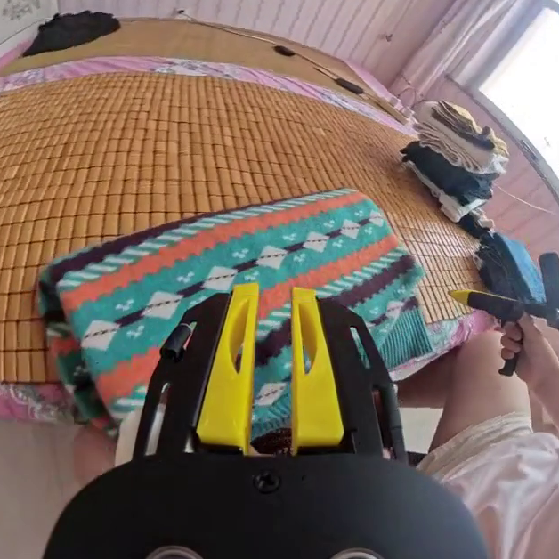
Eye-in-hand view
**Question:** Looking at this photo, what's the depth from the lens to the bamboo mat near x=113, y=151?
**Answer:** About 37.7 cm from the camera.

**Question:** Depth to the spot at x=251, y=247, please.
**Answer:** The spot at x=251, y=247 sits about 32.1 cm away.

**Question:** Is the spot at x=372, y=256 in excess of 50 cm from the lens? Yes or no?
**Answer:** no

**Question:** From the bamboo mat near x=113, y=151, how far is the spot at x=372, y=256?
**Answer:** approx 51.6 cm

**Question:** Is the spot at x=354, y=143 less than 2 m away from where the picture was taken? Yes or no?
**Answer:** yes

